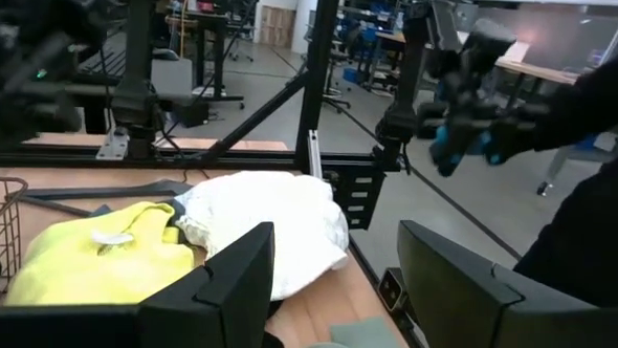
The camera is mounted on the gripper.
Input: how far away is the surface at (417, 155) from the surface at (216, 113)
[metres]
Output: 2.308 metres.
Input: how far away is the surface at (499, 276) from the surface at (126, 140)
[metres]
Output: 0.833 metres.
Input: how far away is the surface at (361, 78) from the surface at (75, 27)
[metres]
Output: 6.053 metres.
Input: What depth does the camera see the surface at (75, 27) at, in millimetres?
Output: 400 millimetres.
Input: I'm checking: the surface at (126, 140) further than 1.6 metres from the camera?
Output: No.
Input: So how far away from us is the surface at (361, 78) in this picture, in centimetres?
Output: 612.1 centimetres.
